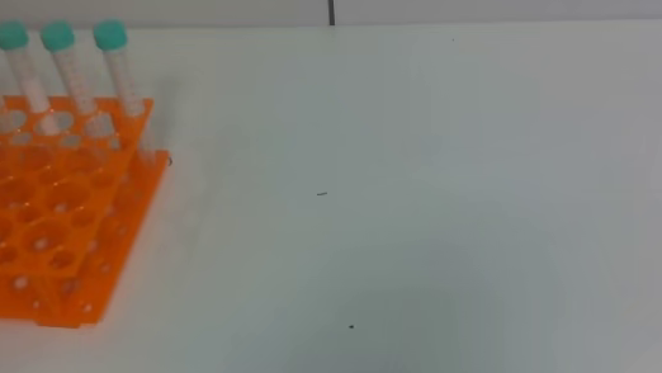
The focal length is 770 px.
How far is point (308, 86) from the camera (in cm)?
64.7
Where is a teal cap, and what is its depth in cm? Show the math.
Position in the image: (109, 33)
Endpoints: (95, 38), (125, 32)
Span in pixels = √((125 − 95)² + (38 − 32)²) = 31 px
Real span ≈ 1.9 cm
Depth = focal length × real span ÷ span in pixels = 770 × 1.9 ÷ 31 = 47.2 cm
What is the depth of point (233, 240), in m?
0.535
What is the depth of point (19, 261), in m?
0.454
